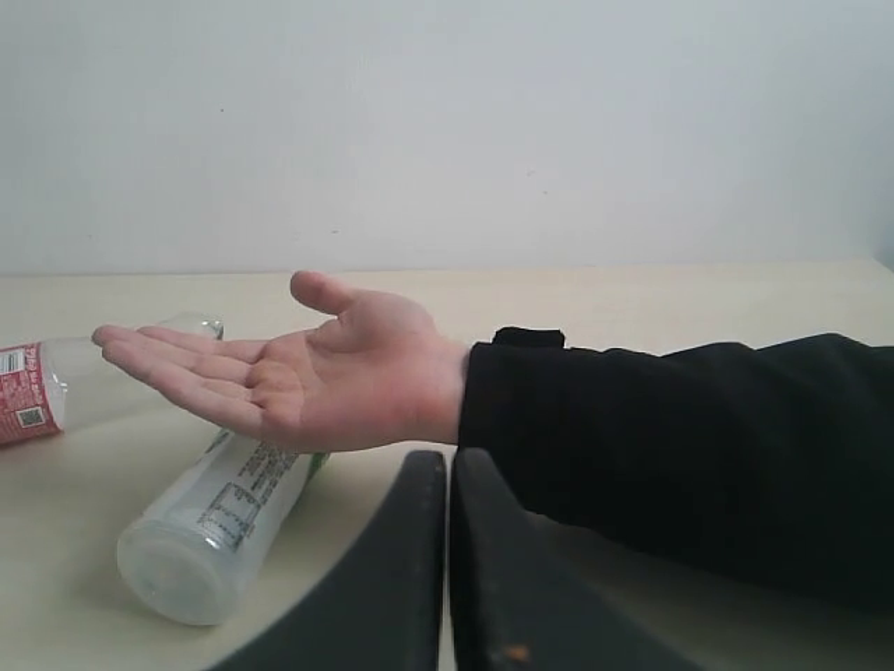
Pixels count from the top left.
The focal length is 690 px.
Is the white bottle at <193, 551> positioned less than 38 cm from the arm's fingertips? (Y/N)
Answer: Y
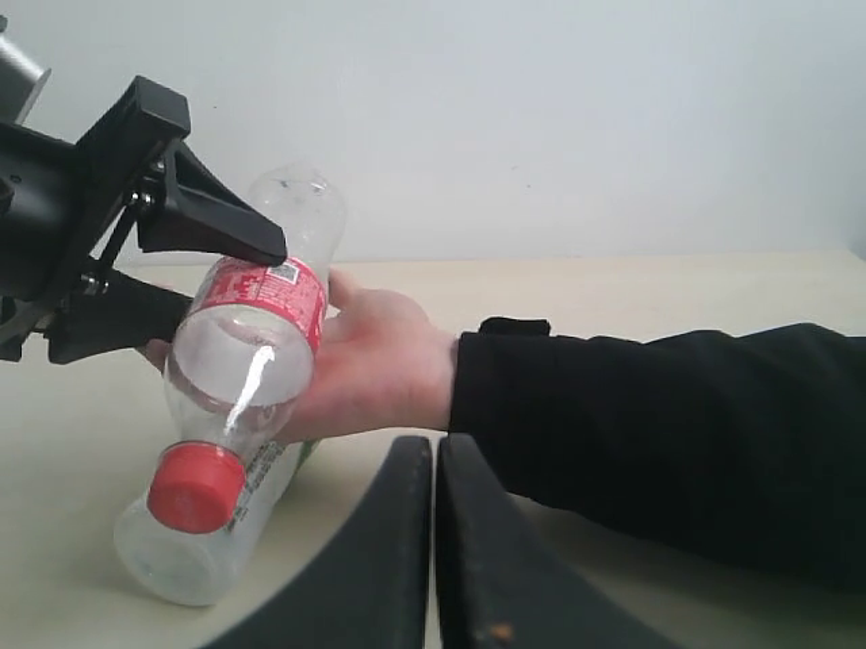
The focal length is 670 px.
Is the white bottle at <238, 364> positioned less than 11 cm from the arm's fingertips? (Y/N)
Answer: N
